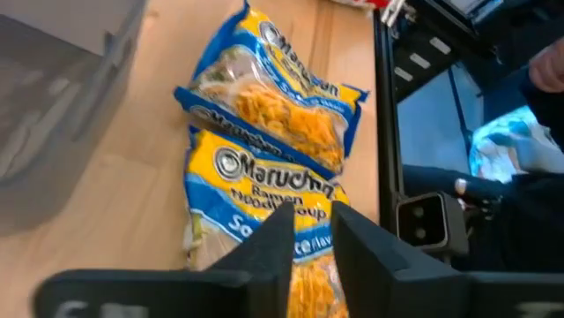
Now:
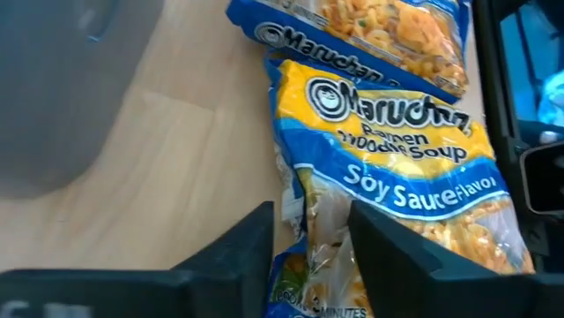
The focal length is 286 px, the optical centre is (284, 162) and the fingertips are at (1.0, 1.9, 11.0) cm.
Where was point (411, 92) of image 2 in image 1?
[296, 165]
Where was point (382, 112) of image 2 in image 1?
[272, 177]
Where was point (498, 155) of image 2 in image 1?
[384, 204]
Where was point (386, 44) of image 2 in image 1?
[281, 131]
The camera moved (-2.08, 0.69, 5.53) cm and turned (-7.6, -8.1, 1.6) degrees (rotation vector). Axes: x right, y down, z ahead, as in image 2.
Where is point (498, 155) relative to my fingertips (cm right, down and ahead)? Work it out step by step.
Match in image 1: (384, 204)
Lens distortion: small
Corrected for the turn = (384, 204) rotated by (7.6, 8.1, -1.6) degrees = (431, 164)
Parallax in x = 431 − 498 = -67 px
Pixels from centre = 431 − 284 = 147 px
Depth = (focal length × move right − pixels from centre × move ahead) / parallax = (286 × (-2.08) − 147 × 5.53) / (-67) = (-594.88 − 812.91) / (-67) = -1407.79 / (-67) = 21.0 cm
Right of the camera ≈ 15.9 cm
Down from the camera ≈ -0.5 cm
Offset = (right, down, depth) − fingertips = (15.9, -0.5, 21.0) − (1.0, 1.9, 11.0) = (14.9, -2.4, 10.0) cm
Would closing now pinch that exact spot? no
